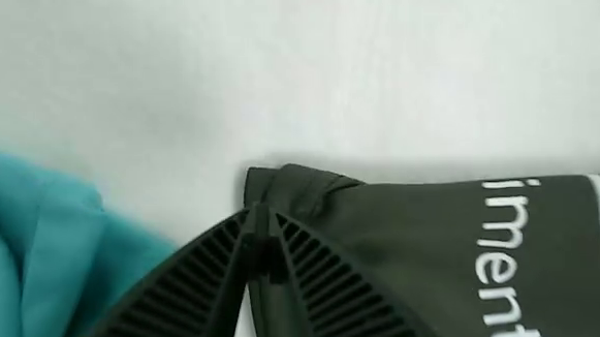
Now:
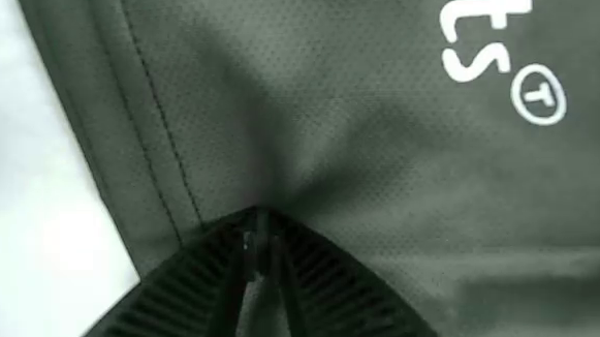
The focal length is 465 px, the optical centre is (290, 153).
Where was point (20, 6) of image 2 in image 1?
[250, 317]
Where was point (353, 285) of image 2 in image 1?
on the gripper
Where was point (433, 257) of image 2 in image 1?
out of view
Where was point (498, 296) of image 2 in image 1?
out of view
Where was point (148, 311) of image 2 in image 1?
on the gripper
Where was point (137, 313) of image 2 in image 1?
on the gripper
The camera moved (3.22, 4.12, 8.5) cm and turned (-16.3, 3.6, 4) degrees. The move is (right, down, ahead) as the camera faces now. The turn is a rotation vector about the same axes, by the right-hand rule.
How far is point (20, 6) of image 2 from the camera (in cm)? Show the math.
Match in image 1: (250, 317)
Lens distortion: small
Without the rotation = (250, 317) rotated by (16.3, -3.6, -4) degrees = (230, 182)
Parallax in x = 230 − 20 = 210 px
Pixels from centre = 230 − 290 = -60 px
Depth = (focal length × move right − pixels from centre × move ahead) / parallax = (465 × 3.22 − (-60) × 8.5) / 210 = (1497.3 − (-510)) / 210 = 2007.3 / 210 = 9.6 cm
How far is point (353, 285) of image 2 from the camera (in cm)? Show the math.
Match in image 1: it moves with the camera, so can't triangulate
Estimated depth ≈ 9.5 cm
